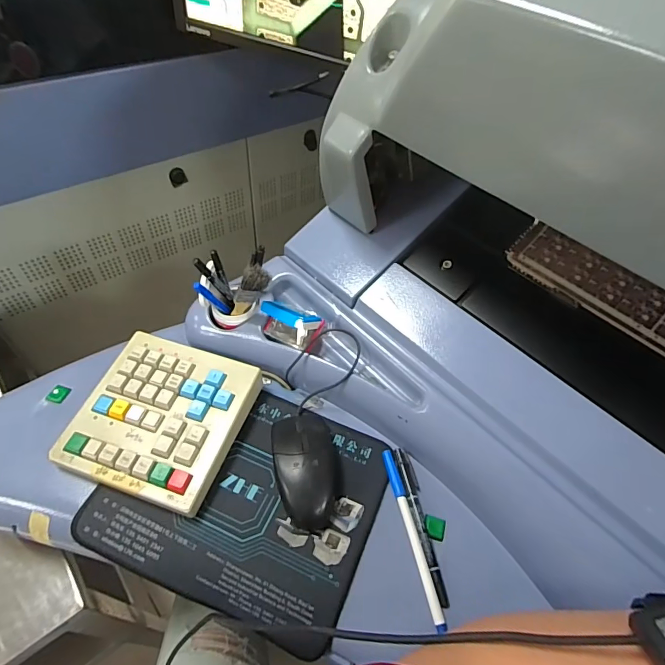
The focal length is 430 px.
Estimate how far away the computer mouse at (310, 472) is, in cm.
42.7
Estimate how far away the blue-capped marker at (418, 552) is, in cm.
39.9
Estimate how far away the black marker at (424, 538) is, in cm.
41.1
